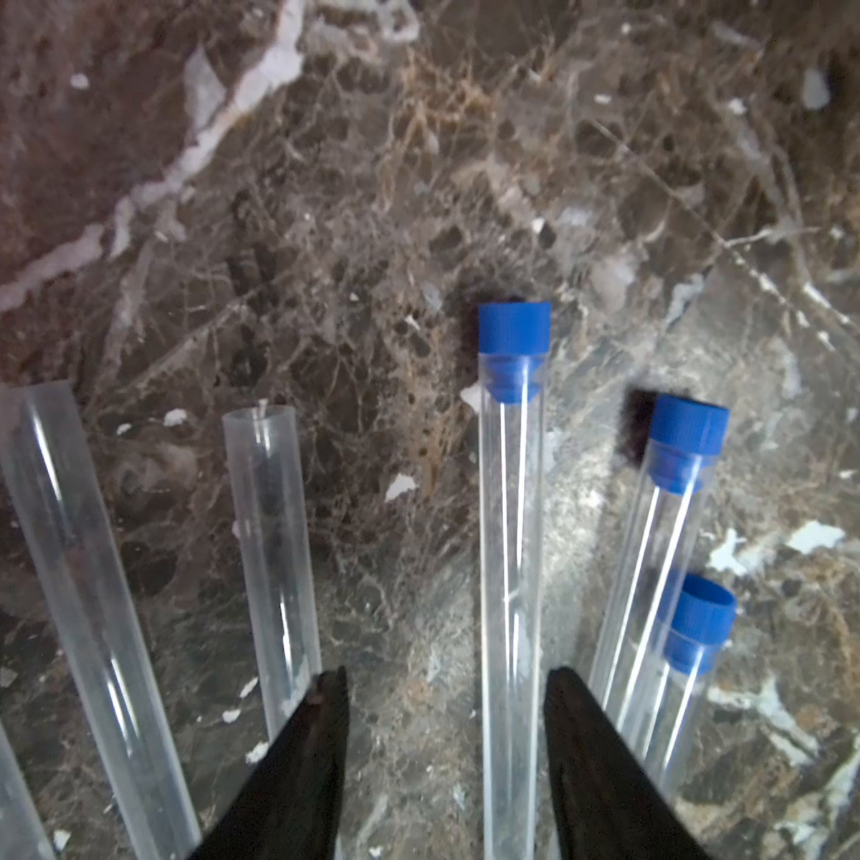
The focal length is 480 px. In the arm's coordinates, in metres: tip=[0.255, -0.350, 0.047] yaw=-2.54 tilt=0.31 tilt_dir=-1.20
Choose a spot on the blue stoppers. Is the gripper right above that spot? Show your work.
Blue stoppers: pixel (514, 328)
Spot straight below the gripper: (432, 603)
Error right in the image ~ 0.016 m
Error up in the image ~ 0.066 m
Image right, in the arm's axes = (cos(yaw), sin(yaw)) = (cos(-2.54), sin(-2.54)) = (-0.824, -0.566)
Image up, in the arm's axes = (-sin(yaw), cos(yaw)) = (0.566, -0.824)
Move = error right * image right + error up * image up = 0.016 * (-0.824, -0.566) + 0.066 * (0.566, -0.824) = (0.024, -0.063) m
Target = tip + move = (0.255, -0.350) + (0.024, -0.063) = (0.279, -0.413) m
Distance to move = sqrt(0.024**2 + (-0.063)**2) = 0.067 m
Lined up (within 0.02 m)? 0.067 >= 0.02, so no
